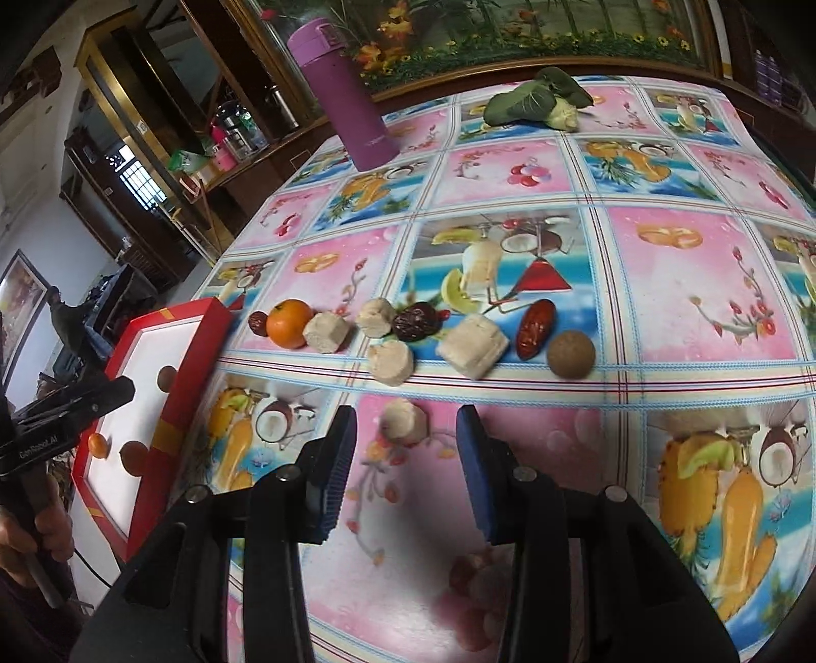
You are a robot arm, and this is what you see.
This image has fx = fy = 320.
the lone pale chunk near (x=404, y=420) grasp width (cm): 2.4
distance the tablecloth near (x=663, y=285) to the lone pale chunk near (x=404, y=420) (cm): 16.2
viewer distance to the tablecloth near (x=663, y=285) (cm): 13.2
